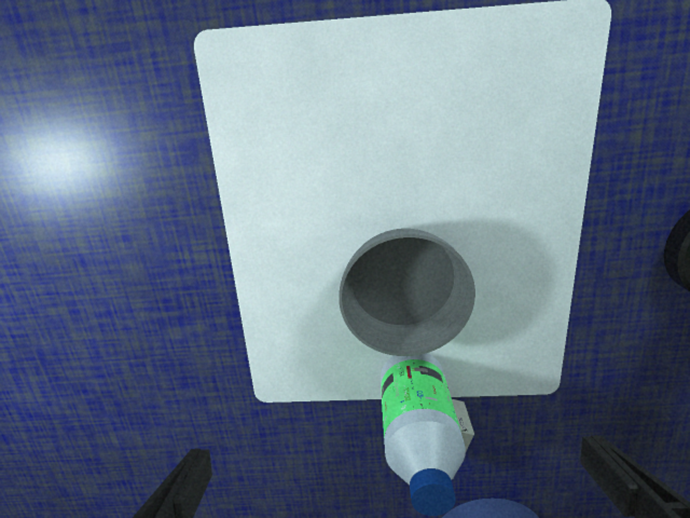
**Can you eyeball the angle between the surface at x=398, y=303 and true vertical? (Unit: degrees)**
90°

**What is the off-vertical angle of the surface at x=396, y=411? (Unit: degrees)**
0°

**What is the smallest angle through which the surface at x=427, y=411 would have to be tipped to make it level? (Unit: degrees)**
90°

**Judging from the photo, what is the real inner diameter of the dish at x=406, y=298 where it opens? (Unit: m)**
0.10 metres

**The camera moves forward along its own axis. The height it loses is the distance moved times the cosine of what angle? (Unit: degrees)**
21°

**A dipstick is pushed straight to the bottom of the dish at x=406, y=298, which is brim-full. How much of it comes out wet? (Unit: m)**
0.04 metres

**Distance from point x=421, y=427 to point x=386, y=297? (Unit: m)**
0.11 metres

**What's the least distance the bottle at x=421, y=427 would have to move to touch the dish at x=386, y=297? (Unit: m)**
0.02 metres

